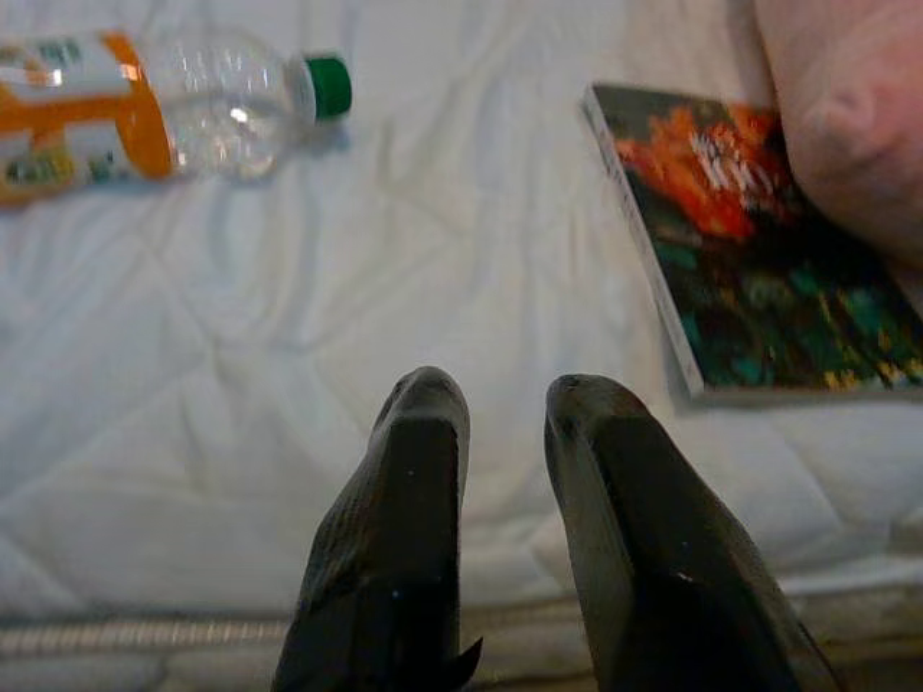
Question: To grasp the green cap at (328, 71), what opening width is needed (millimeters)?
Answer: Close to 18 mm.

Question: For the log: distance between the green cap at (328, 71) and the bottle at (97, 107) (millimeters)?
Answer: 98 mm or so.

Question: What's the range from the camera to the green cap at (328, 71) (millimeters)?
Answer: I'd estimate 272 mm.

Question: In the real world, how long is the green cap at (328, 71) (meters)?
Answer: It comes to about 0.027 m.

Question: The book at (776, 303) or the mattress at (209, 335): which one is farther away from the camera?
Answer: The more distant is the book.

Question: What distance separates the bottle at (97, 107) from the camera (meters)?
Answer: Somewhere near 0.236 m.

